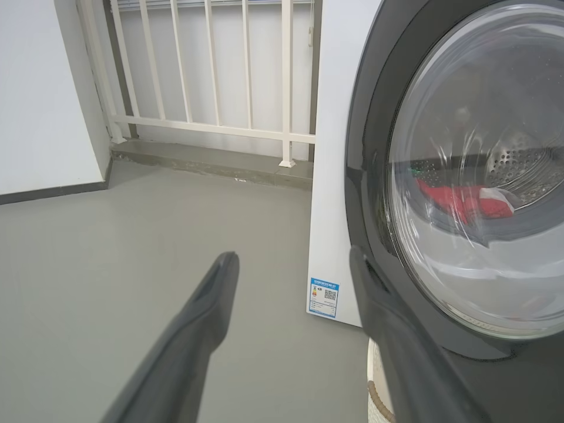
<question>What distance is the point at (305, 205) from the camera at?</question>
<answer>About 109.0 centimetres.</answer>
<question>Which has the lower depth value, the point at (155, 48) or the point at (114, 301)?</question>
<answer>The point at (114, 301).</answer>
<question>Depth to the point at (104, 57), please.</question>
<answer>About 125.0 centimetres.</answer>
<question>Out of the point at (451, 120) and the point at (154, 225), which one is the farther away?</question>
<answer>The point at (154, 225).</answer>
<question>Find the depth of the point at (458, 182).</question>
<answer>About 47.0 centimetres.</answer>
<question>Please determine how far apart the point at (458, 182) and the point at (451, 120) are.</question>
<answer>About 11.1 centimetres.</answer>
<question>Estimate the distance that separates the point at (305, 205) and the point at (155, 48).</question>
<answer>About 88.3 centimetres.</answer>
